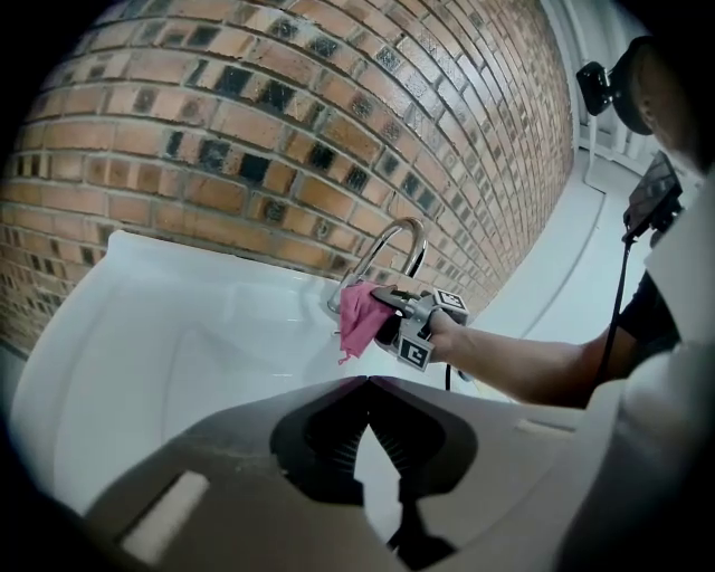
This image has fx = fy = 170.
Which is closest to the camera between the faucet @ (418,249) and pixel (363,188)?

faucet @ (418,249)

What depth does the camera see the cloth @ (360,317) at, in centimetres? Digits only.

34.1

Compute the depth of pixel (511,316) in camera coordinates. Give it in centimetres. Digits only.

103.4

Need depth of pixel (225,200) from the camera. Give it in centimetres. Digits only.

22.5

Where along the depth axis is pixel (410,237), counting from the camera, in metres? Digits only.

0.446

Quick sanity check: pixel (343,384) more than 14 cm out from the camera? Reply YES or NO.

NO

